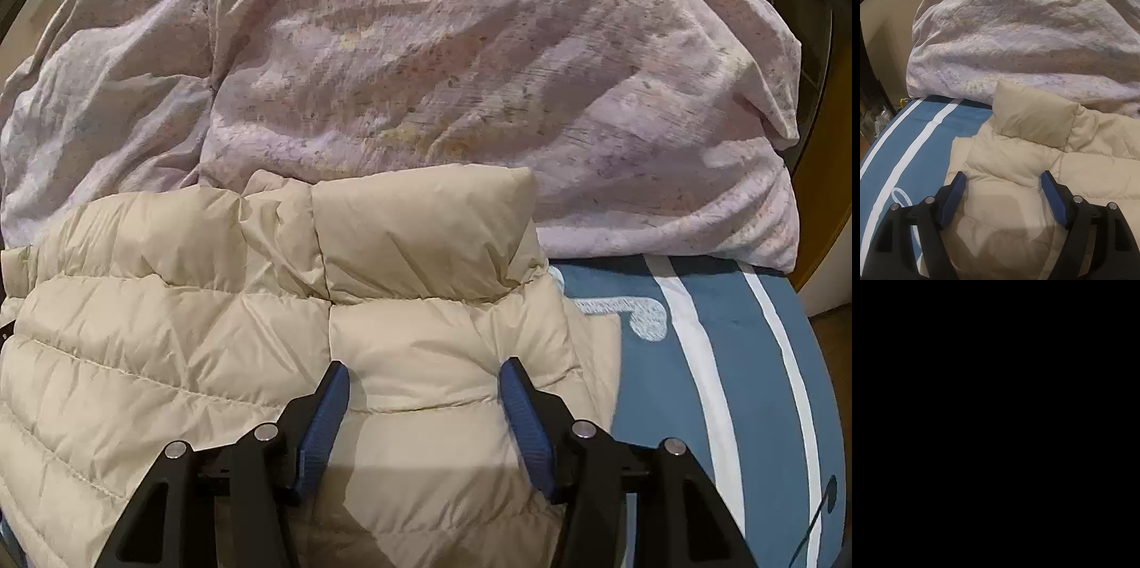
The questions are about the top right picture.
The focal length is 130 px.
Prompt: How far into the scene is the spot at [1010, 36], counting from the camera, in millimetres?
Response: About 169 mm from the camera.

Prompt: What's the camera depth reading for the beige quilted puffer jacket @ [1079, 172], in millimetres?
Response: Approximately 102 mm.

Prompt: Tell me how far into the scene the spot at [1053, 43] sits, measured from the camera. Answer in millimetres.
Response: 149 mm or so.

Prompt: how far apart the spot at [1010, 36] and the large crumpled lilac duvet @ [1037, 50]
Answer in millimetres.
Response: The distance is about 50 mm.

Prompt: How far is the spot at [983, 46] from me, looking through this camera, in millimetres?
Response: Estimated at 188 mm.

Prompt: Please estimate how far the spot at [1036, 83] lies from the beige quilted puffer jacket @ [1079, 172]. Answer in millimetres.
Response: Looks like 153 mm.

